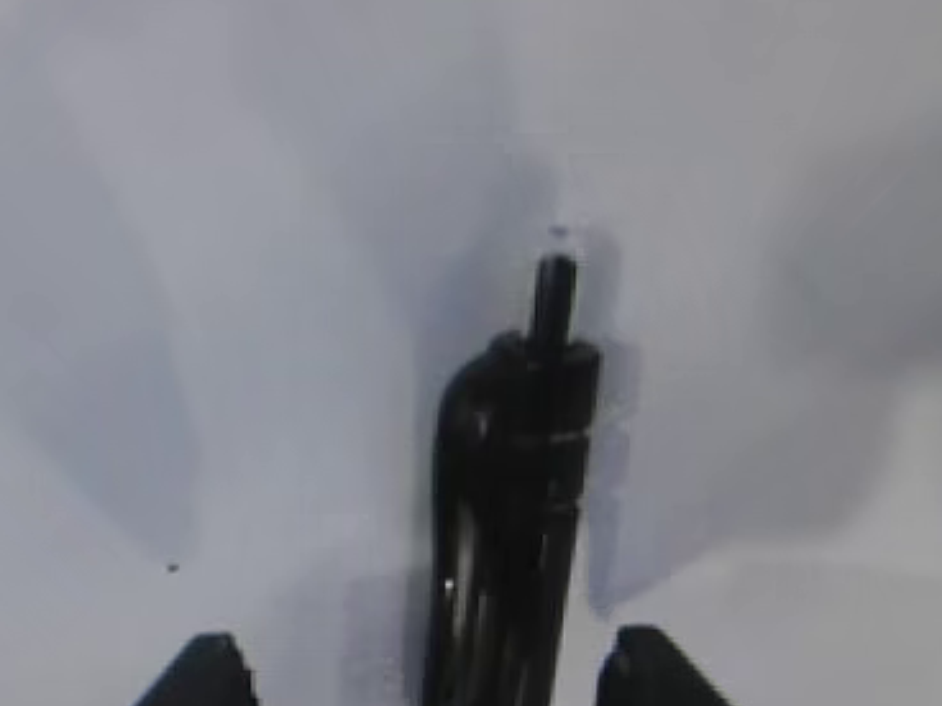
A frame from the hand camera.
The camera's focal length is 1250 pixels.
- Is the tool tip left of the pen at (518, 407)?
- Yes.
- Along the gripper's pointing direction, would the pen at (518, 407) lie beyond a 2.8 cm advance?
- No.
